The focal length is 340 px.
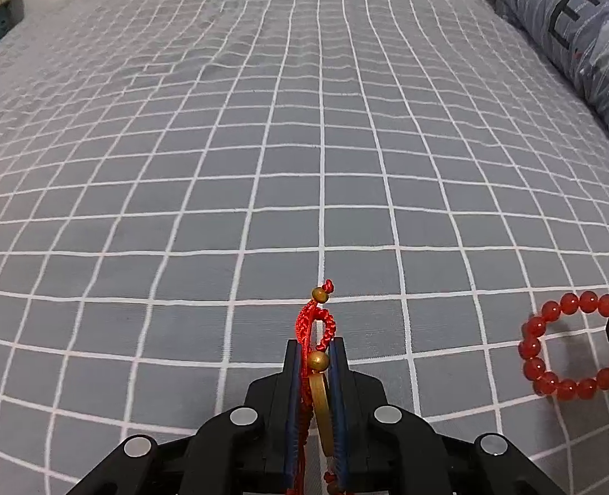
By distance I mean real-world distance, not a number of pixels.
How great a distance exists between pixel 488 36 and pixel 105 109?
28.34 inches

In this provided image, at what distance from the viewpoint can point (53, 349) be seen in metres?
0.161

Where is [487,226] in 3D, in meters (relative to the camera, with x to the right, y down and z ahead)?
(0.141, -0.018, 0.238)

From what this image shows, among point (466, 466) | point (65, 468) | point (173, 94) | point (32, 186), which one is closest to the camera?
point (466, 466)

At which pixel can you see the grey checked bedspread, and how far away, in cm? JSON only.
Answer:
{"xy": [261, 156], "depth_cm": 27.4}

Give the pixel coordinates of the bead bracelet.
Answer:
(547,351)

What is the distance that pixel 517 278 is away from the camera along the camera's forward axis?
0.207 m

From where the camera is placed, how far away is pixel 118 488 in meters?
0.045

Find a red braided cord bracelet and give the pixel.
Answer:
(320,326)

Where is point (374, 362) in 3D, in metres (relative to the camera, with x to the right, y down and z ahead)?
(0.036, 0.060, 0.169)

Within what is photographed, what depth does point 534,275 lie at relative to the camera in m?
0.209

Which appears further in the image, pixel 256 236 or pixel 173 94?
pixel 173 94

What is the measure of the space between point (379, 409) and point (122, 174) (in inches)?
10.75

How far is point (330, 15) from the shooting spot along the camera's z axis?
0.531 metres

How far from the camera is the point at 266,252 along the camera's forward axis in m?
0.212

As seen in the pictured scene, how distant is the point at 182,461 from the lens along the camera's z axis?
0.197 feet

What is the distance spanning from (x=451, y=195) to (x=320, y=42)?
1.136ft

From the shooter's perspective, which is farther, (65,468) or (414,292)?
(414,292)

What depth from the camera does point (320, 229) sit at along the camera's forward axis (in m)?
0.226

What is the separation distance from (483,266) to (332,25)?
50.0 centimetres
